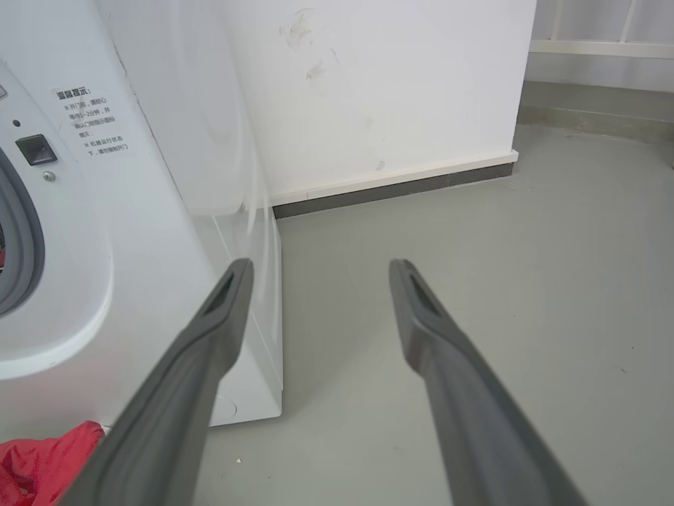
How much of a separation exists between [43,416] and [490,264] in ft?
2.68

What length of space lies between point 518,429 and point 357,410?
53.1cm

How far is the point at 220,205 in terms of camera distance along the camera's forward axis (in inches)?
15.22

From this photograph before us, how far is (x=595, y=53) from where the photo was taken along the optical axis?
1169 mm

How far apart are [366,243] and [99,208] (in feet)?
2.14

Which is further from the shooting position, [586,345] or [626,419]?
[586,345]

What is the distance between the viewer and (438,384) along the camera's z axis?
0.08 m

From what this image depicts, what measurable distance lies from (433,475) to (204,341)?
0.50m

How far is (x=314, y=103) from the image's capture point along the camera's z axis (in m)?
0.81

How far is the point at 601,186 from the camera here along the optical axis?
90.5cm

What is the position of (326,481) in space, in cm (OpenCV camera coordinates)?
(-1.6, 31.5, 48.0)

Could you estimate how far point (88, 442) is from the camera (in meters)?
0.40

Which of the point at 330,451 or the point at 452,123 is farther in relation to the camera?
the point at 452,123

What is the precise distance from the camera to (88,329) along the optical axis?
37.0cm

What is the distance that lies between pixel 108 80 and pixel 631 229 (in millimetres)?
966

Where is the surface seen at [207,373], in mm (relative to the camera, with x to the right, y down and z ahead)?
(-29, 27, 75)

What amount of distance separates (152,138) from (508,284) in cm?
67.2

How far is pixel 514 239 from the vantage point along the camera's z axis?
0.80m

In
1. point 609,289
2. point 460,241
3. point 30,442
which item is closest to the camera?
point 30,442

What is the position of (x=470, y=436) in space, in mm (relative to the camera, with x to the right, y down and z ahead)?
(25, 34, 66)

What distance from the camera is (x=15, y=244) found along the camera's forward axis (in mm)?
298

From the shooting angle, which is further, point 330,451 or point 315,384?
point 315,384

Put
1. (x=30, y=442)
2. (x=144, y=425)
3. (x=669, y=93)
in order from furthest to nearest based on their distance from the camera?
(x=669, y=93) → (x=30, y=442) → (x=144, y=425)
